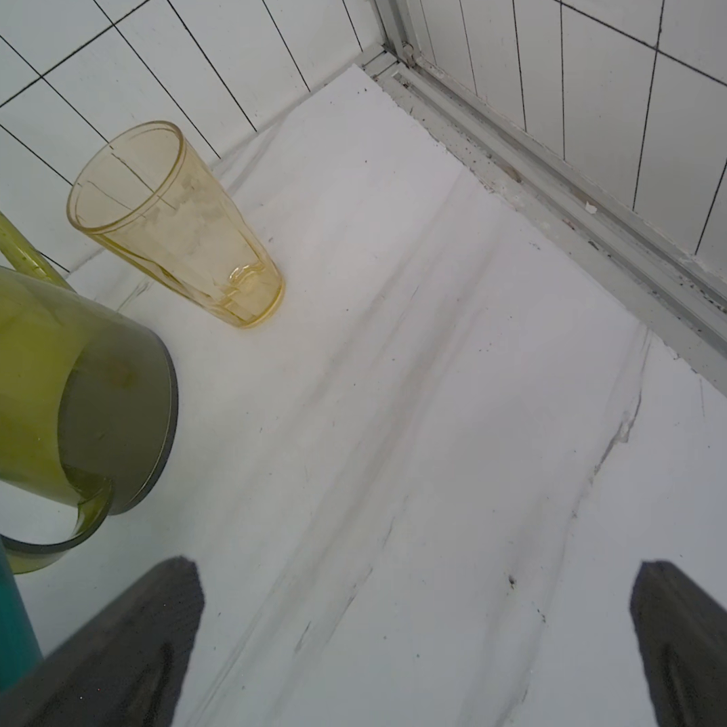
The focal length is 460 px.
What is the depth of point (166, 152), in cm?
30.4
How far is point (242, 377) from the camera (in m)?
0.361
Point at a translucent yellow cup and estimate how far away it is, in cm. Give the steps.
Pixel: (178, 227)
Endpoints: (153, 279), (217, 180)
Apparent span = √((217 - 153)² + (279 - 180)²) = 118 px
Real span ≈ 7.3 cm
Distance from the camera = focal length · real span / apparent span = 460 · 7.3 / 118 = 28.5 cm
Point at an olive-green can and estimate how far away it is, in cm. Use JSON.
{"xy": [15, 370], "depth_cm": 26.7}
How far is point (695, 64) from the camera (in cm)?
24.7
